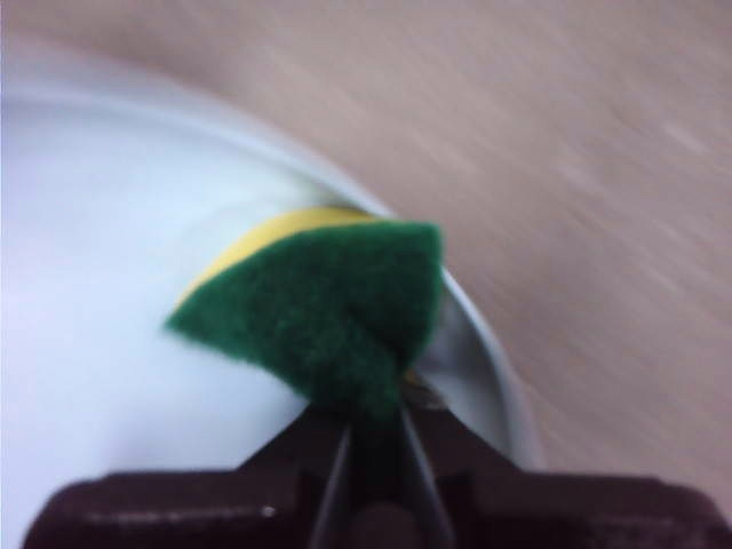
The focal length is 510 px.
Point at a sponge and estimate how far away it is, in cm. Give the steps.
Location: (328, 308)
Opposite edges: (243, 256), (427, 338)
Size in pixels = √((427 - 243)² + (338 - 256)²) = 201 px
Actual size ≈ 4.5 cm
Depth = focal length × actual size / size in pixels = 510 × 4.5 / 201 = 11.4 cm
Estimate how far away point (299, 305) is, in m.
0.104
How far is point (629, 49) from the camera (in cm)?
35.7
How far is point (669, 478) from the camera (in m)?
0.272
